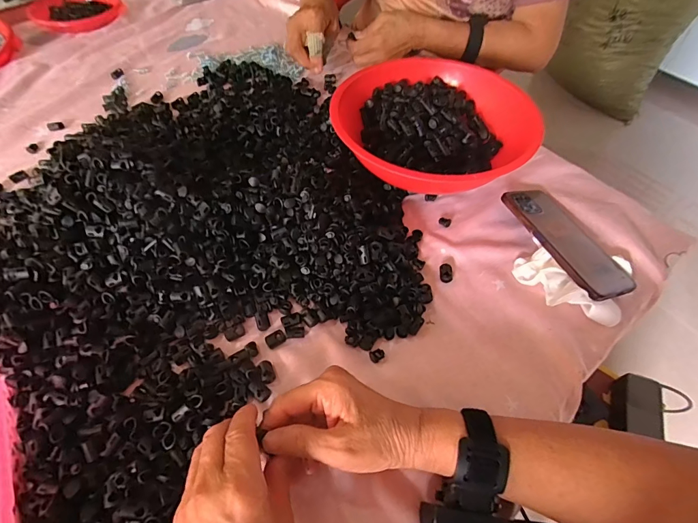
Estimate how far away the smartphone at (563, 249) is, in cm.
44.8
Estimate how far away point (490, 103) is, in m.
0.47
